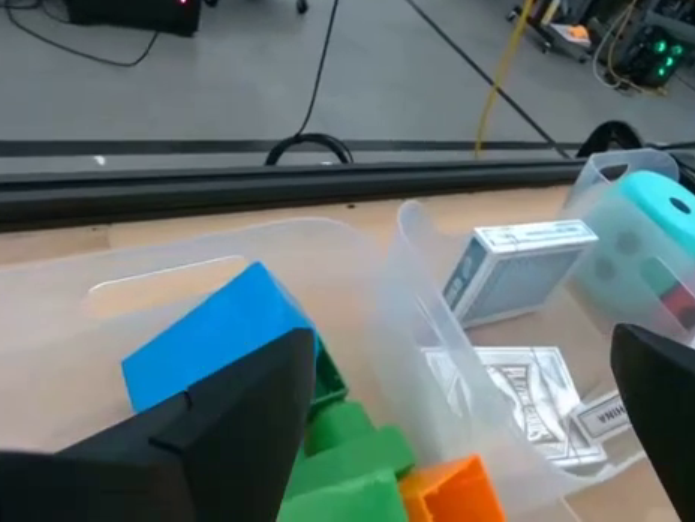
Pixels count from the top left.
1. Sweeping your gaze from the left side of the picture, which of the blue brick @ 217,350 or the cyan die @ 652,228 would you notice earlier?
The blue brick.
2. If you spun the picture half a turn, which of the cyan die @ 652,228 or the blue brick @ 217,350 would sit lower in the frame?
The cyan die.
3. Tracing a straight line with your finger from the cyan die @ 652,228 toward the blue brick @ 217,350, do you move left or right?
Left.
4. Were both items moved onto the same ray from the camera without changing their distances, which would be the occluder, the cyan die @ 652,228 or the blue brick @ 217,350?
The blue brick.
